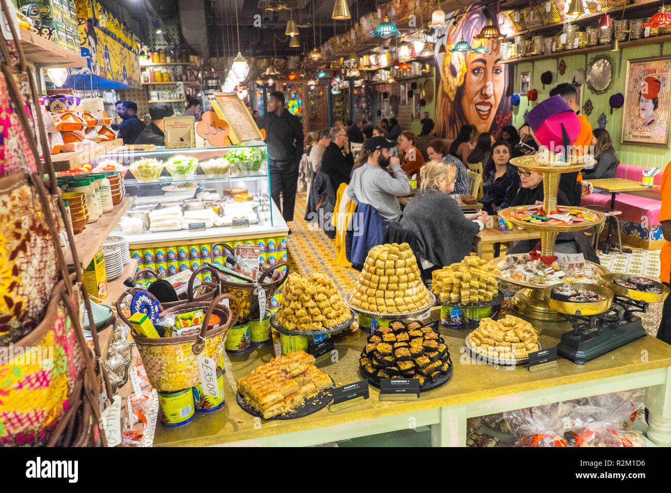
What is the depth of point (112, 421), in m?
1.206
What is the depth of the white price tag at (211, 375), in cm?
174.6
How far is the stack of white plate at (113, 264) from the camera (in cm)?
307.2
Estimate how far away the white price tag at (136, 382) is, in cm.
198.0
